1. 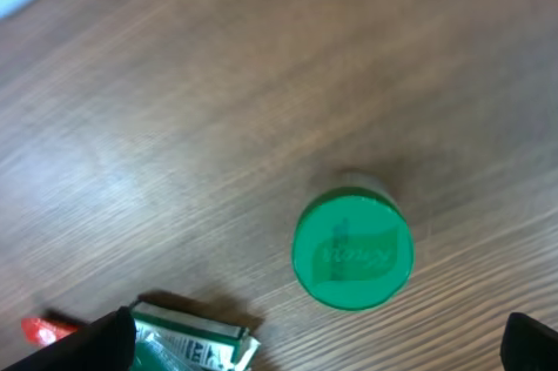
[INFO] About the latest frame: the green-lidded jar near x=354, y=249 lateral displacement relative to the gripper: Right 18mm
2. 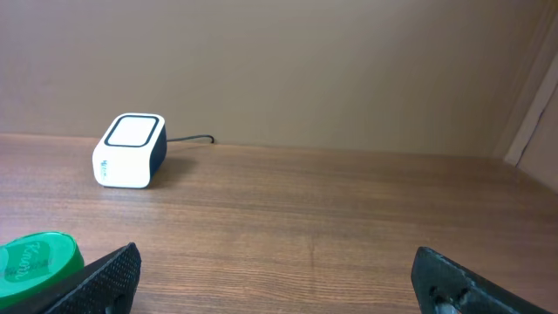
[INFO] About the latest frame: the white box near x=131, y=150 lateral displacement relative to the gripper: Left 231mm
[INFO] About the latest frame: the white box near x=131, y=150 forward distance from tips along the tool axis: 333mm
